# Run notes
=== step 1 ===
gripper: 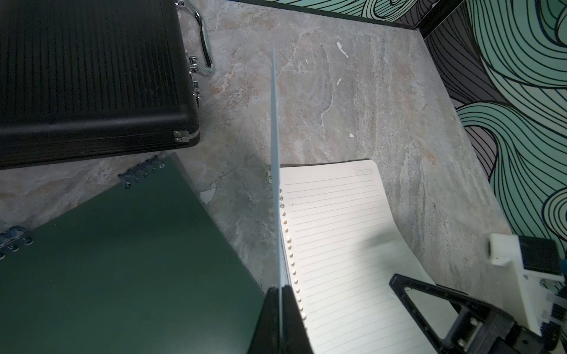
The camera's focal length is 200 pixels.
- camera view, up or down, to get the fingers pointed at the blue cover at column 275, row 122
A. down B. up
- B.
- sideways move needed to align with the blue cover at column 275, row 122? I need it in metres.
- left 0.007 m
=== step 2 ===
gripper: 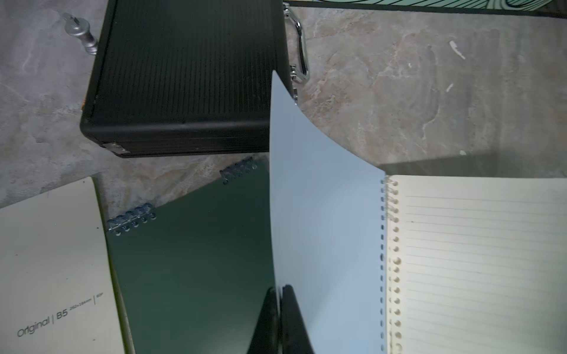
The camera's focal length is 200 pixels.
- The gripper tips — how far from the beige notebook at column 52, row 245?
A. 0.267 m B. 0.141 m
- A.
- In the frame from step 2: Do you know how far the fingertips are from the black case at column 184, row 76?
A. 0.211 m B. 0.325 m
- A.
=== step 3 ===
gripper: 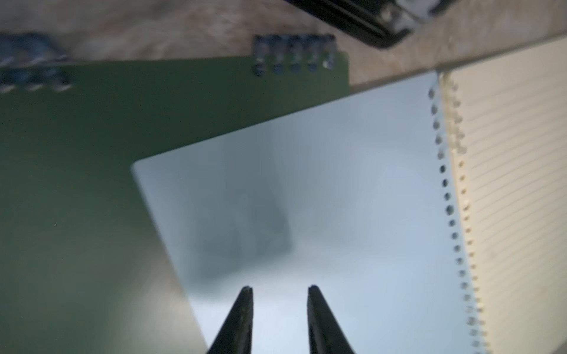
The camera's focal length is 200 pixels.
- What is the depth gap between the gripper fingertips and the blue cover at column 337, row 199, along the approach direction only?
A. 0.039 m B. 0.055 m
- A.
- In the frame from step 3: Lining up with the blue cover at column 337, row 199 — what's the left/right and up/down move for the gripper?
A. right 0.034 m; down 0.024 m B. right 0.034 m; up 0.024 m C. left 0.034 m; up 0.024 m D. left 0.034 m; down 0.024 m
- B.
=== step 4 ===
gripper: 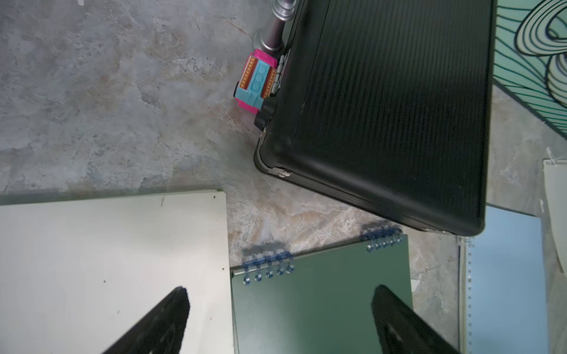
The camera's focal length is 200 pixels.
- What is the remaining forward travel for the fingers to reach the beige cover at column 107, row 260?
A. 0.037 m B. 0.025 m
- A.
